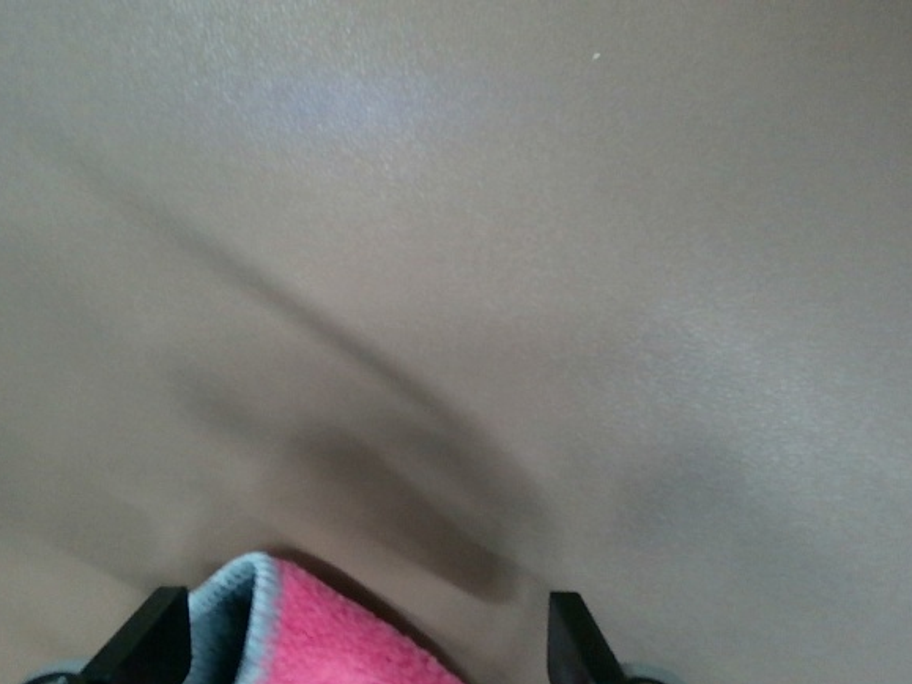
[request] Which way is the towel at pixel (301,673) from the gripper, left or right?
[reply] Left!
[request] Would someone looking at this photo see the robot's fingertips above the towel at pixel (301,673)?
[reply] Yes
